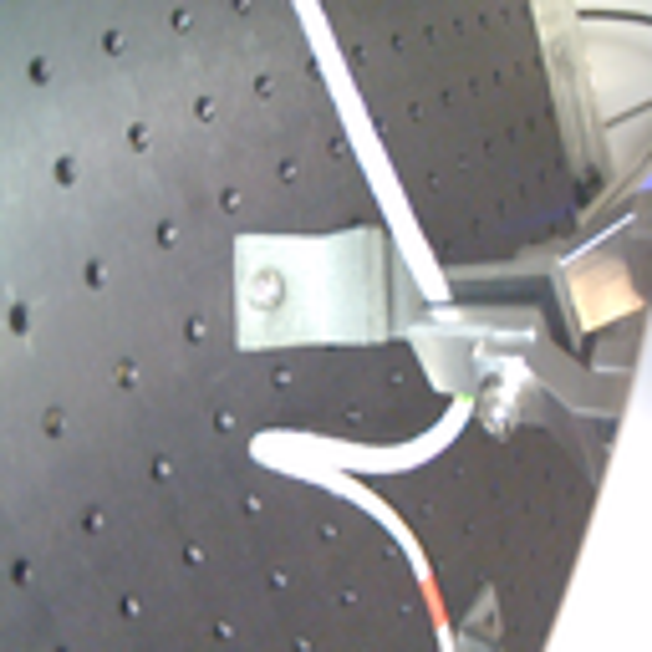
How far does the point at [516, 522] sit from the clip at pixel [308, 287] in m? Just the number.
0.168

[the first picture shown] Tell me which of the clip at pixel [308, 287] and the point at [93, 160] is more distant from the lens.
clip at pixel [308, 287]

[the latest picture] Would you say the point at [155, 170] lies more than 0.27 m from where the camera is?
No.

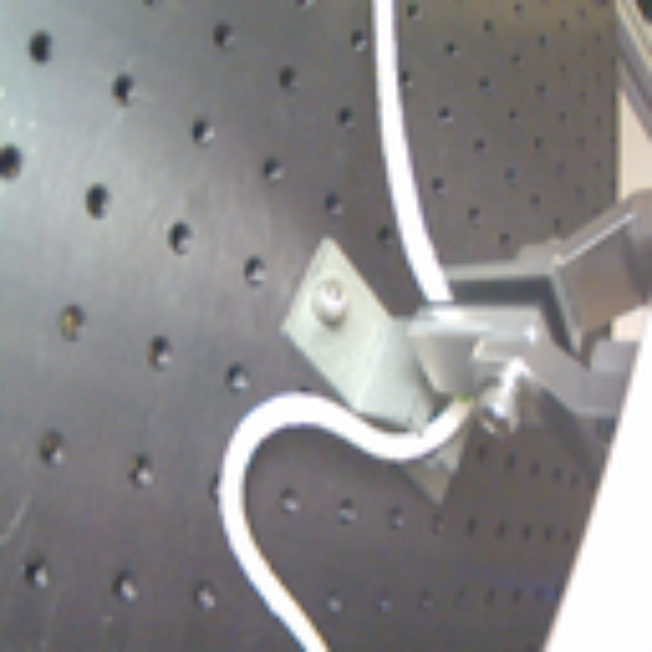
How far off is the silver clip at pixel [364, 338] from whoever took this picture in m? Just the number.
0.178

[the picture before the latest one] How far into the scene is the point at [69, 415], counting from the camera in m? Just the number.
0.140

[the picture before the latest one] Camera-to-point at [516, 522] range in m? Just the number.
0.273

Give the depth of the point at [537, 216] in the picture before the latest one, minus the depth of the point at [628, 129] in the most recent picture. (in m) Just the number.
-0.572

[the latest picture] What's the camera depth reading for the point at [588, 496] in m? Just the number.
0.293

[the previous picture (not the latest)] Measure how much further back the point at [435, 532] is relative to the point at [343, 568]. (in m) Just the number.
0.032

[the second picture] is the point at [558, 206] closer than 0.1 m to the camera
No.

